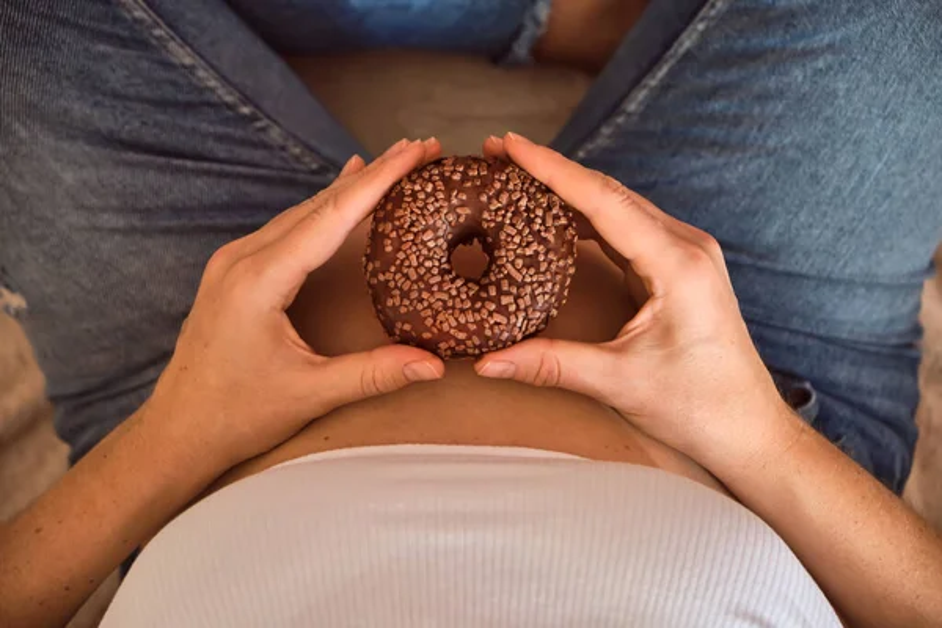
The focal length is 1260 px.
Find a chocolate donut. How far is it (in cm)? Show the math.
Pixel: (457, 222)
Edge pixels: (369, 289), (573, 222)
Apparent size = sqrt((573 - 369)**2 + (289 - 222)**2) = 215 px
Real size ~ 9.0 cm
Depth = focal length * real size / apparent size = 1260 * 9.0 / 215 = 52.7 cm
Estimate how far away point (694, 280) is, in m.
0.52
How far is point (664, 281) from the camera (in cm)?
51.8
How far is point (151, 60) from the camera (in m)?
0.63
